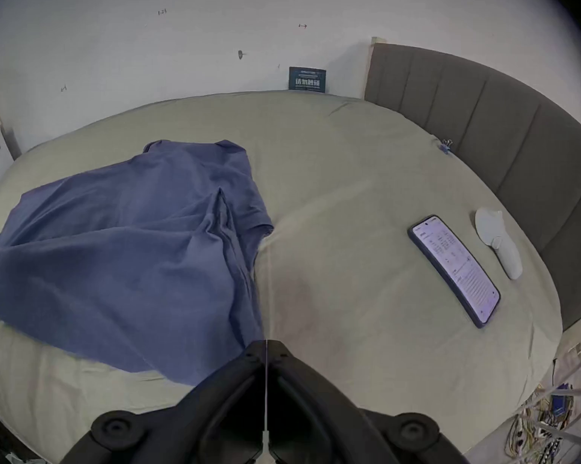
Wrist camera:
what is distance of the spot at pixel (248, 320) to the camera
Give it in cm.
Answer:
15.4 cm
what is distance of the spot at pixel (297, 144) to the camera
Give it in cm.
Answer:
38.8 cm
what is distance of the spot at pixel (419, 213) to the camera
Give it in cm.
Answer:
28.5 cm
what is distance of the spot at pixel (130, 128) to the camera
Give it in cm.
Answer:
48.6 cm
